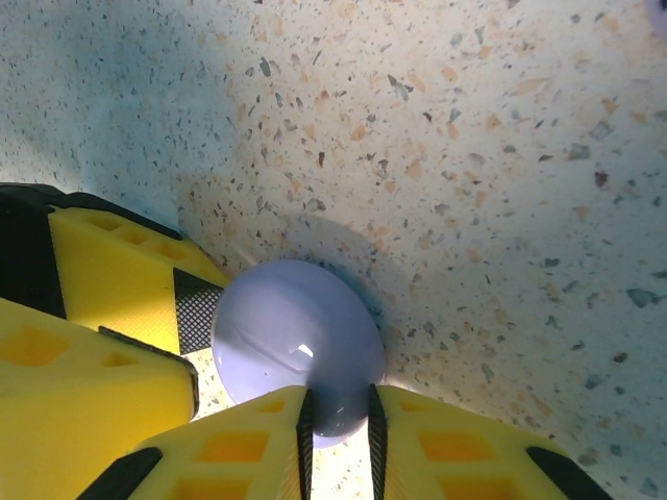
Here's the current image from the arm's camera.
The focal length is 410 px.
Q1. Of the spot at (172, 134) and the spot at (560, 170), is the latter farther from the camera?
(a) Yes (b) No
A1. (b)

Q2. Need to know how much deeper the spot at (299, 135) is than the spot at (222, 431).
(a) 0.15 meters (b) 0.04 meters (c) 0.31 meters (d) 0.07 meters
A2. (b)

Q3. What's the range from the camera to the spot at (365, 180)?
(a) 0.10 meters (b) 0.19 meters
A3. (a)

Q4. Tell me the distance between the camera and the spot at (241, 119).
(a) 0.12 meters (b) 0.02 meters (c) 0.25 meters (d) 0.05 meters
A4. (a)

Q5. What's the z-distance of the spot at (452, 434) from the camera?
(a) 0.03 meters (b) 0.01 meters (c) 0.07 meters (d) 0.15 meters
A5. (c)

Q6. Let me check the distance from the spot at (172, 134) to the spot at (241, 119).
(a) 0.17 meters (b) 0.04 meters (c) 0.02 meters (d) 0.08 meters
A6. (b)

